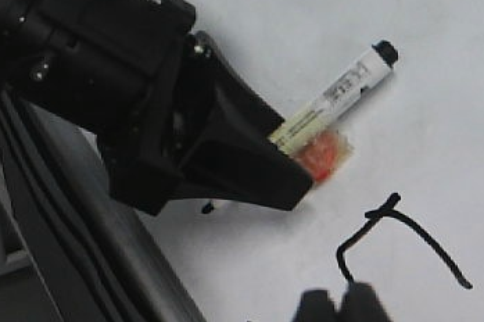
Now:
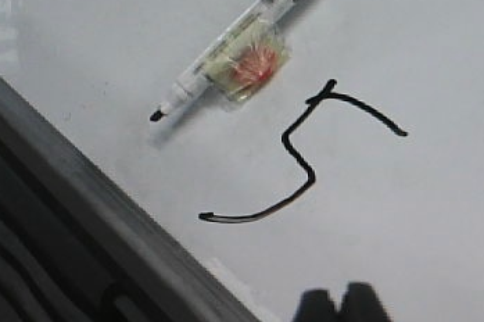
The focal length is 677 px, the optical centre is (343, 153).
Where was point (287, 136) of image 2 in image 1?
[342, 252]
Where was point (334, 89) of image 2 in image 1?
[397, 206]
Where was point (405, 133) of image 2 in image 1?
[469, 285]
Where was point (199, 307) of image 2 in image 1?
out of view
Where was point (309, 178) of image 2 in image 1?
hidden
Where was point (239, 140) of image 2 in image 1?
[292, 244]
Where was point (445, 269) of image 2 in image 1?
out of view
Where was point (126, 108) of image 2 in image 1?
hidden
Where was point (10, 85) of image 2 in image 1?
hidden
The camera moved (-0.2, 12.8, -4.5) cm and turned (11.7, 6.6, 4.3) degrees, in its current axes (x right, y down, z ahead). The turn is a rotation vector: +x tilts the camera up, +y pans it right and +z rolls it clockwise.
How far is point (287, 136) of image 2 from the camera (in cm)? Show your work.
Match in image 1: (342, 252)
Lens distortion: small
Without the rotation = (342, 252) rotated by (-11.7, -6.6, -4.3) degrees = (275, 404)
Disparity in y = 404 − 136 = 268 px
Pixels from centre = 404 − 153 = 251 px
Depth = (focal length × move down − pixels from centre × move ahead) / disparity = (677 × 12.8 − 251 × (-4.5)) / 268 = (8665.6 − (-1129.5)) / 268 = 9795.1 / 268 = 36.5 cm
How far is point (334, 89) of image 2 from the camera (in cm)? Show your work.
Match in image 1: (397, 206)
Lens distortion: small
Without the rotation = (397, 206) rotated by (-11.7, -6.6, -4.3) degrees = (329, 348)
Disparity in y = 348 − 89 = 259 px
Pixels from centre = 348 − 153 = 195 px
Depth = (focal length × move down − pixels from centre × move ahead) / disparity = (677 × 12.8 − 195 × (-4.5)) / 259 = (8665.6 − (-877.5)) / 259 = 9543.1 / 259 = 36.8 cm
